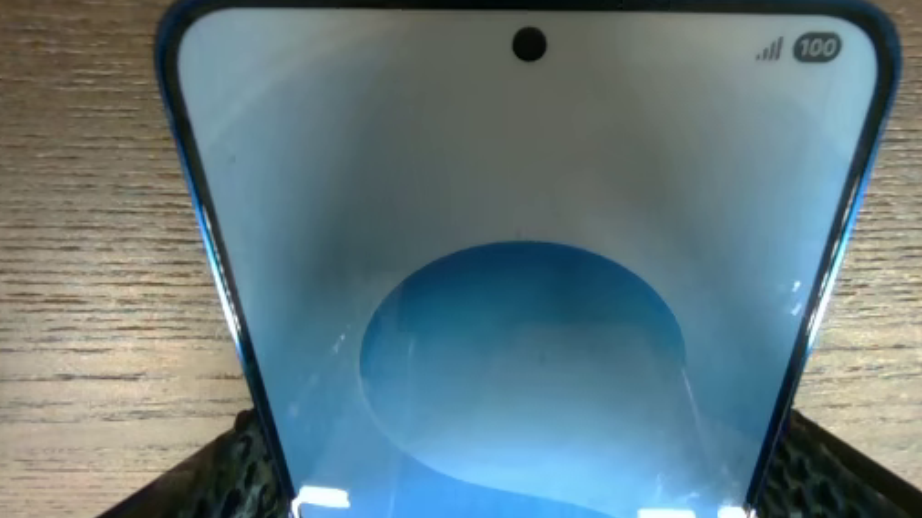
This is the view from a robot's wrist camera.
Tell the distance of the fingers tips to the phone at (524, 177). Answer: My estimate: 0.05 meters.
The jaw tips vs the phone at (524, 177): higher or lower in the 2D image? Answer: The jaw tips are lower in the 2D image.
